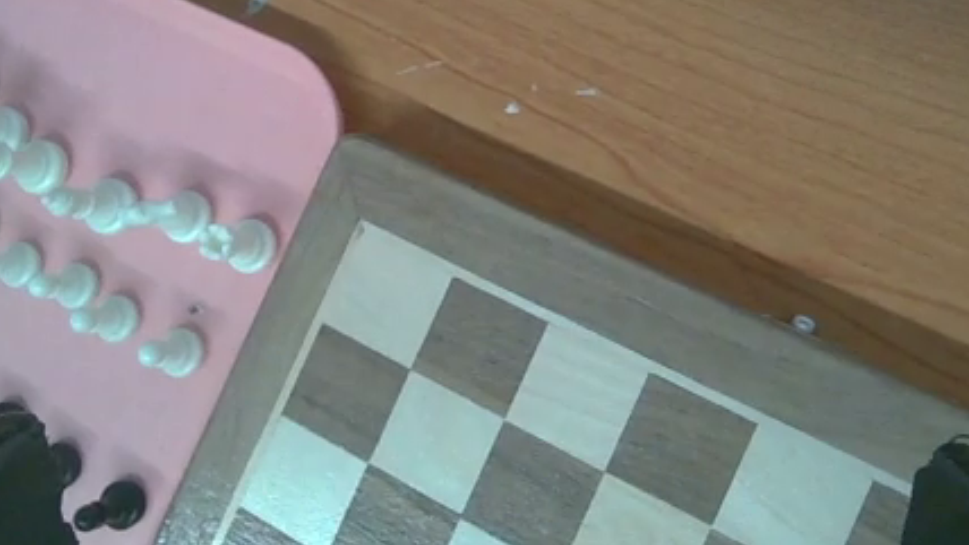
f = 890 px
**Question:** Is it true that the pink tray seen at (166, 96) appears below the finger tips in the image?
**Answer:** No.

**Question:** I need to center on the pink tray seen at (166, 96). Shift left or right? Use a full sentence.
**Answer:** In the photo, the pink tray seen at (166, 96) is found to the left of the gripper.

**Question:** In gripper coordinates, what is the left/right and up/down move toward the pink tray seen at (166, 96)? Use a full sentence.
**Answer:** The sideways and vertical offset from the gripper's axis to the pink tray seen at (166, 96) is 116 millimetres to the left and 41 millimetres down.

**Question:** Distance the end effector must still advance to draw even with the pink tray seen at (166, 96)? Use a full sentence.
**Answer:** Measured along the approach axis, the fingertips are short of the pink tray seen at (166, 96) by 220 millimetres.

